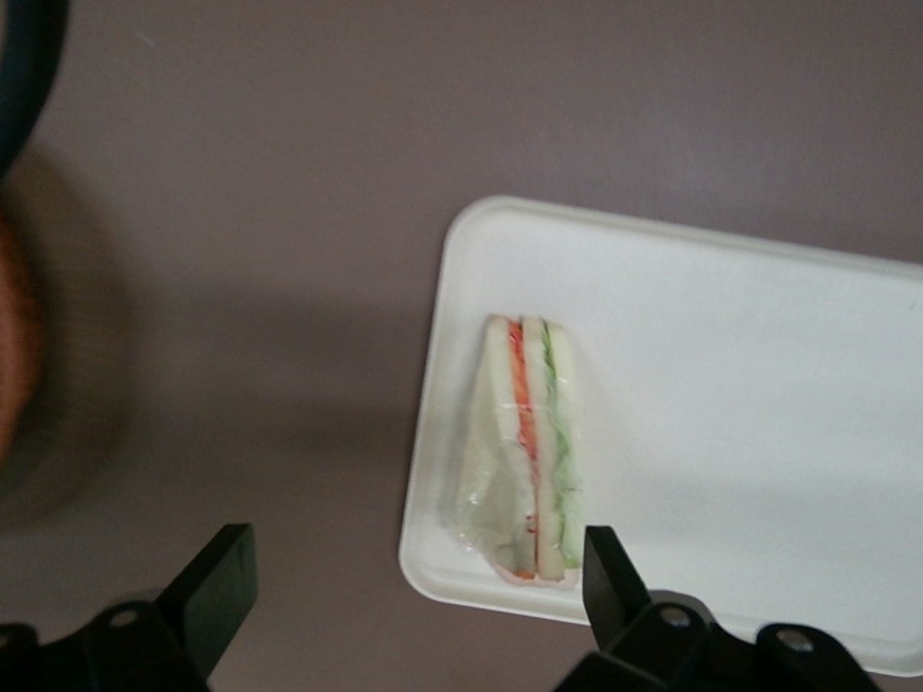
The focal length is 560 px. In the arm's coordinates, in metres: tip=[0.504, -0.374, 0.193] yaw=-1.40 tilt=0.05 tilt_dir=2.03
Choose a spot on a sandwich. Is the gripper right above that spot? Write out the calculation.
Sandwich: pixel (517, 500)
Spot straight below the gripper: (457, 382)
Offset right in the image ≈ 0.033 m
Offset up in the image ≈ -0.042 m
Image right, in the arm's axes = (cos(yaw), sin(yaw)) = (cos(-1.40), sin(-1.40)) = (0.170, -0.985)
Image up, in the arm's axes = (-sin(yaw), cos(yaw)) = (0.985, 0.170)
Move = offset right × image right + offset up × image up = 0.033 × (0.170, -0.985) + (-0.042) × (0.985, 0.170) = (-0.036, -0.040) m
Target = tip + move = (0.504, -0.374) + (-0.036, -0.040) = (0.468, -0.414) m
Length of the move = √((-0.036)² + (-0.040)²) = 0.054 m
Lined up (within 0.02 m)? 0.054 ≥ 0.02, so no
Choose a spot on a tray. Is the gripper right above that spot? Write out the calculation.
Tray: pixel (752, 371)
Spot straight below the gripper: (457, 382)
Offset right in the image ≈ 0.182 m
Offset up in the image ≈ 0.007 m
Image right, in the arm's axes = (cos(yaw), sin(yaw)) = (cos(-1.40), sin(-1.40)) = (0.170, -0.985)
Image up, in the arm's axes = (-sin(yaw), cos(yaw)) = (0.985, 0.170)
Move = offset right × image right + offset up × image up = 0.182 × (0.170, -0.985) + 0.007 × (0.985, 0.170) = (0.038, -0.178) m
Target = tip + move = (0.504, -0.374) + (0.038, -0.178) = (0.542, -0.552) m
Length of the move = √(0.038² + (-0.178)²) = 0.182 m
Lined up (within 0.02 m)? 0.182 ≥ 0.02, so no
